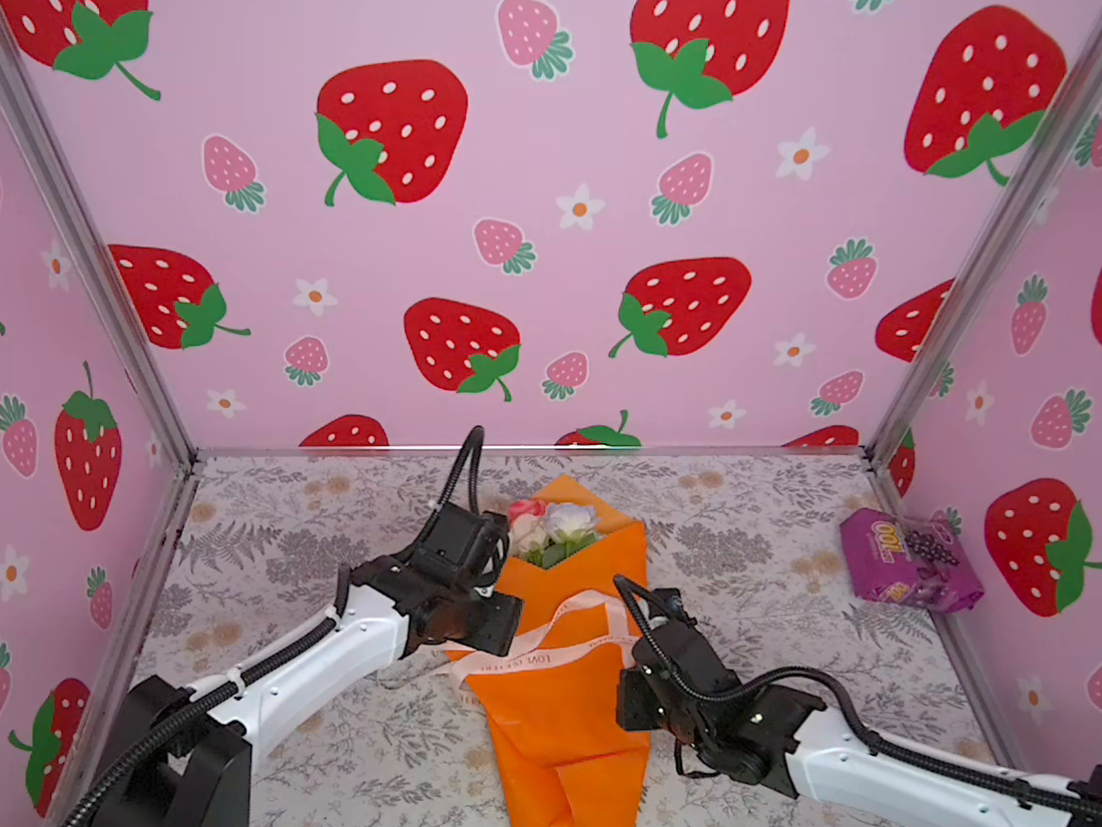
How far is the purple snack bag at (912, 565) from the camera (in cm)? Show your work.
Edges: (911, 610), (914, 520)
Actual size ≈ 13.1 cm
Apparent size = sqrt((914 - 911)^2 + (610 - 520)^2) = 90 px
Focal length ≈ 730 px
Distance = focal length * actual size / apparent size = 730 * 13.1 / 90 = 106.3 cm
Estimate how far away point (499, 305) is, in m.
1.071
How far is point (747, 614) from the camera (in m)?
1.042
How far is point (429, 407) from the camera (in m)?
1.200
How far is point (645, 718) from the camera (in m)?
0.768
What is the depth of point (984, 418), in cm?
102.4
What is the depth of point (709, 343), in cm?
112.3
